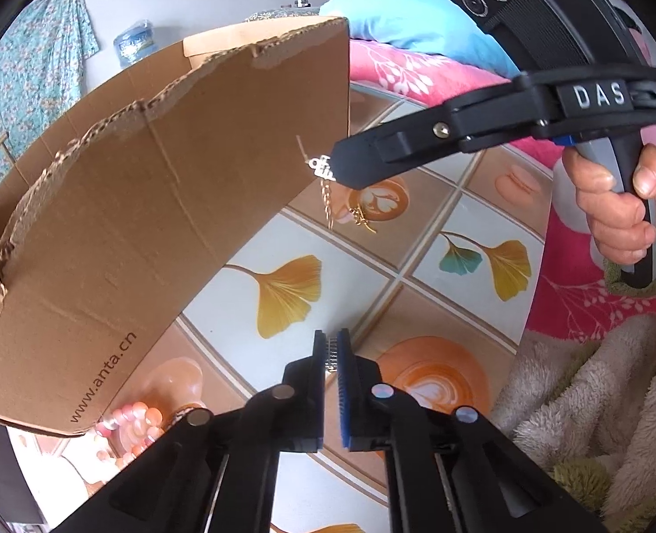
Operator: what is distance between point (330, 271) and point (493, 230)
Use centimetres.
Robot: Approximately 11.7 cm.
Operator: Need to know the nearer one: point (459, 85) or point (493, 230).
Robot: Closer: point (493, 230)
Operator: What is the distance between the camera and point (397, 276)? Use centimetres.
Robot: 14.6 cm.
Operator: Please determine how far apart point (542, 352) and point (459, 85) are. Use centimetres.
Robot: Around 33.0 cm.
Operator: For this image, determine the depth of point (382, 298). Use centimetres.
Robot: 14.0 cm.
